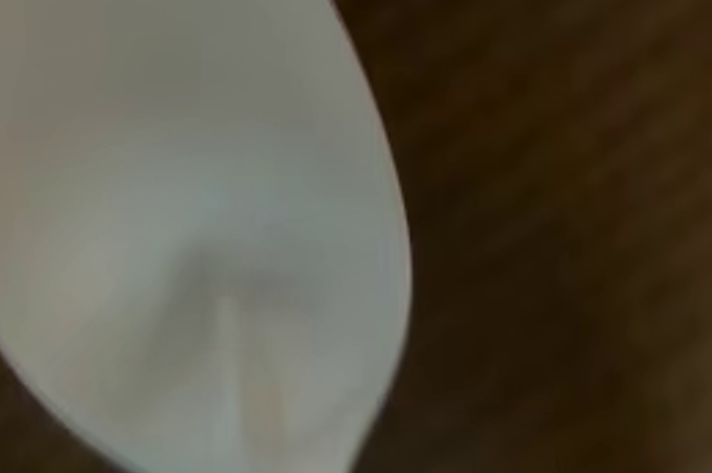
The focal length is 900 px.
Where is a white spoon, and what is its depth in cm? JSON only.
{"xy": [141, 119], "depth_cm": 7.8}
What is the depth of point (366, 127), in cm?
8.0
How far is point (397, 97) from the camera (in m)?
0.080
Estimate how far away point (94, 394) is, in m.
0.087
